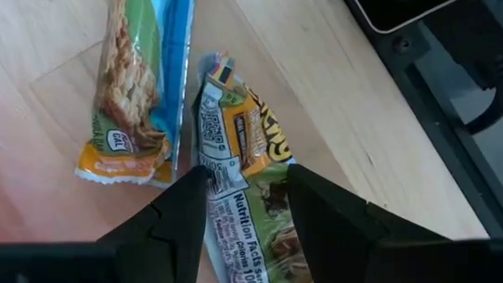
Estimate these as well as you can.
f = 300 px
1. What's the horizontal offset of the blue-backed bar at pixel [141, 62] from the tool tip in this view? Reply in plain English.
Relative to the jaws, the side-to-side position of the blue-backed bar at pixel [141, 62] is 3.5 cm to the left.
